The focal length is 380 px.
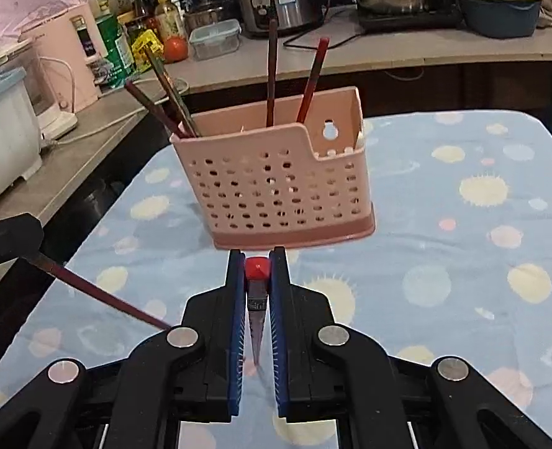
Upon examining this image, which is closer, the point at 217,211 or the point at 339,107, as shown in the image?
the point at 339,107

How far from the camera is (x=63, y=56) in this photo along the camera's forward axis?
2.391 ft

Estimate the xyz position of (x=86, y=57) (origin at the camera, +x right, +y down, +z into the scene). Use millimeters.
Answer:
(-461, -393, 787)

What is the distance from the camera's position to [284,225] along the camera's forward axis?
40.9cm

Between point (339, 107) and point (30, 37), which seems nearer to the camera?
point (339, 107)

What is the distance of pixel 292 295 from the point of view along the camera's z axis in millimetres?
97

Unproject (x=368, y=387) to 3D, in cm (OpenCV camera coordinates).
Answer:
(1.7, 3.0, 6.4)

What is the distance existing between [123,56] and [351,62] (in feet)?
2.05

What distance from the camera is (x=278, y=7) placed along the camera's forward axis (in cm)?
94.2

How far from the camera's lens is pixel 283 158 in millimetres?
351

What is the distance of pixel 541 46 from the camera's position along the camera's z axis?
65.0cm

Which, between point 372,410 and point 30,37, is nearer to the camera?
point 372,410

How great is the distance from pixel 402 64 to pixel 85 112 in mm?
717

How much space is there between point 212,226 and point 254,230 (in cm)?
5.0

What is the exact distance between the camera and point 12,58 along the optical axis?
589 mm

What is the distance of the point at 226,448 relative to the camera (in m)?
0.26

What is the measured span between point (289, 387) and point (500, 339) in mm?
283

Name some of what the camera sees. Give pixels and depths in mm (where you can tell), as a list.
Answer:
- blue planet-print tablecloth (474, 278): 325 mm
- pink perforated utensil holder (278, 179): 369 mm
- red-tipped chopstick (257, 269)
